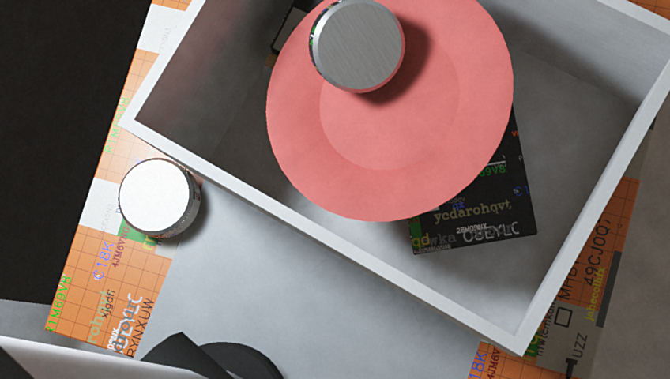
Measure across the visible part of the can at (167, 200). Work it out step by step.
True size ≈ 8.8 cm
Edge pixels: (121, 182), (196, 212)
Apparent size = √((196 - 121)² + (212 - 182)²) = 81 px
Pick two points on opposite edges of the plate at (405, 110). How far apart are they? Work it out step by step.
True size ≈ 23.5 cm
Edge pixels: (266, 110), (510, 110)
Apparent size = 510 - 266 = 244 px
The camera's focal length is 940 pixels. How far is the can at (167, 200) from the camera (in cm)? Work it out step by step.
Distance from the camera = focal length × true size / apparent size = 940 × 8.8 / 81 = 102.1 cm
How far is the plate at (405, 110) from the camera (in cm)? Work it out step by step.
Distance from the camera = focal length × true size / apparent size = 940 × 23.5 / 244 = 90.5 cm
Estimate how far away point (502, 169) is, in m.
0.976
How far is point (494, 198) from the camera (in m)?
0.972
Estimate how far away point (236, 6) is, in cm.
90.6
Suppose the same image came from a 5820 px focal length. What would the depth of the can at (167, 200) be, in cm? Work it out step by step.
Distance from the camera = focal length × true size / apparent size = 5820 × 8.8 / 81 = 632.3 cm
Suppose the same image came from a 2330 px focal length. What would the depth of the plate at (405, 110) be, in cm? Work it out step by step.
Distance from the camera = focal length × true size / apparent size = 2330 × 23.5 / 244 = 224.4 cm
